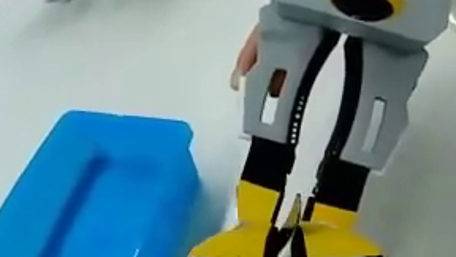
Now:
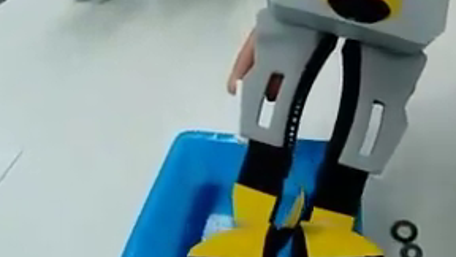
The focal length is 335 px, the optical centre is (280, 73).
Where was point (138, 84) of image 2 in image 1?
[73, 74]
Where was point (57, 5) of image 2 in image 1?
[31, 6]
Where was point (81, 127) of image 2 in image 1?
[24, 112]
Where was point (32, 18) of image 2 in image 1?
[8, 19]
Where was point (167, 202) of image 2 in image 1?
[46, 165]
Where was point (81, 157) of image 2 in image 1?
[18, 136]
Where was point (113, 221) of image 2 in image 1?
hidden
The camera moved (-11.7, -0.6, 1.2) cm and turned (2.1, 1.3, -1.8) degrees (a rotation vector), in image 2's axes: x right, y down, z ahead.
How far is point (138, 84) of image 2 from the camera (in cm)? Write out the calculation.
In image 1: (73, 74)
Lens distortion: too large to triangulate
Depth by eye: about 36.0 cm
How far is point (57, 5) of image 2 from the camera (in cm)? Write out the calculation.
In image 1: (31, 6)
Lens distortion: too large to triangulate
Depth by eye: about 61.4 cm
